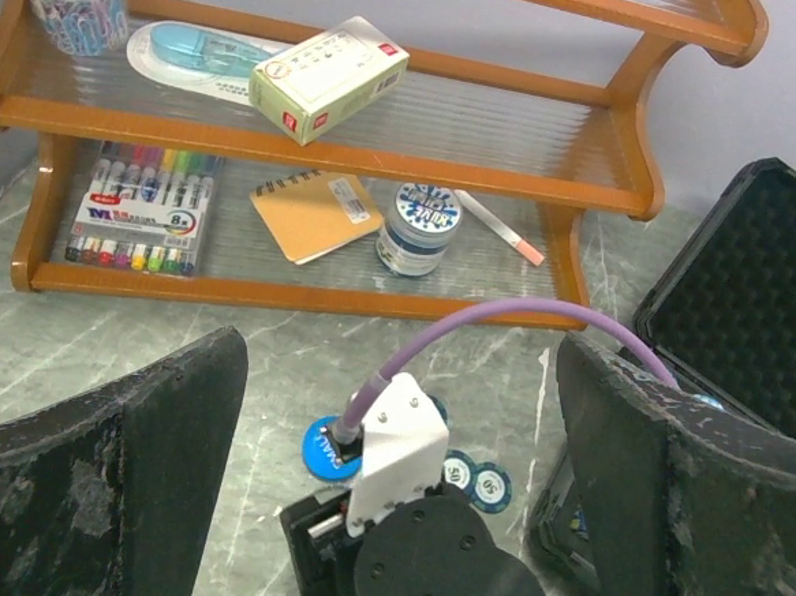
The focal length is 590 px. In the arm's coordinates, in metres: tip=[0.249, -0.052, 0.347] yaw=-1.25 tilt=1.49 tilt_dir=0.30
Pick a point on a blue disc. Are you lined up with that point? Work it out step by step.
Blue disc: at (318, 465)
Going straight down, the gripper lands at: (266, 551)
Error right in the picture ≈ 0.029 m
Error up in the picture ≈ 0.063 m
Picture right, in the arm's axes = (cos(yaw), sin(yaw)) = (cos(-1.25), sin(-1.25)) = (0.315, -0.949)
Picture up, in the arm's axes = (-sin(yaw), cos(yaw)) = (0.949, 0.315)
Move = error right * picture right + error up * picture up = 0.029 * (0.315, -0.949) + 0.063 * (0.949, 0.315) = (0.069, -0.008) m
Target = tip + move = (0.249, -0.052) + (0.069, -0.008) = (0.318, -0.060) m
Length of the move = sqrt(0.069^2 + (-0.008)^2) = 0.069 m
Lined up (within 0.02 m)? 0.069 >= 0.02, so no
